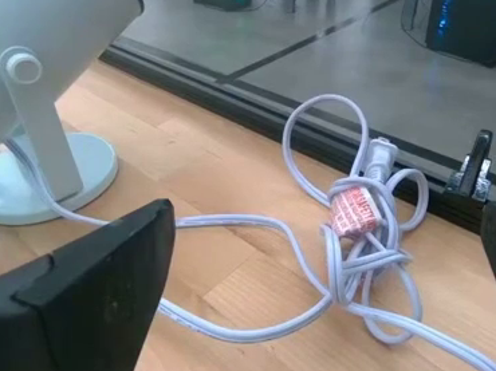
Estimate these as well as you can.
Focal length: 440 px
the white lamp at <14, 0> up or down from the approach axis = Up.
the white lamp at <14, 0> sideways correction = 16.2 centimeters left.
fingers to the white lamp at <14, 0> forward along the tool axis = 15.9 centimeters.
